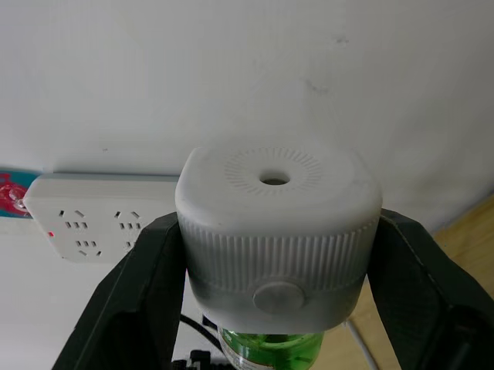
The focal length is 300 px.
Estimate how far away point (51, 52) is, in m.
0.16
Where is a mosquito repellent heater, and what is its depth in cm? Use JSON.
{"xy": [278, 215], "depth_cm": 6.9}
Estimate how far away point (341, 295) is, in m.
0.08
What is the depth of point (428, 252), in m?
0.07
